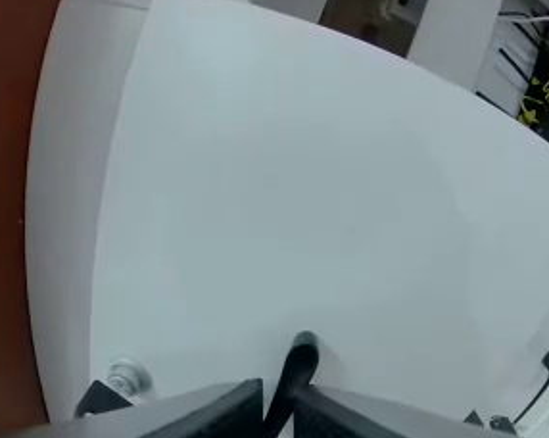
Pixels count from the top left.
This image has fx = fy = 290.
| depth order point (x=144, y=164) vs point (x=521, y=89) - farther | Point (x=521, y=89) |
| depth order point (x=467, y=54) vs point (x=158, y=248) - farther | Point (x=467, y=54) |
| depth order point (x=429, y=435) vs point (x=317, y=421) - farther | Point (x=317, y=421) |
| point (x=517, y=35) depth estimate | 676 mm |
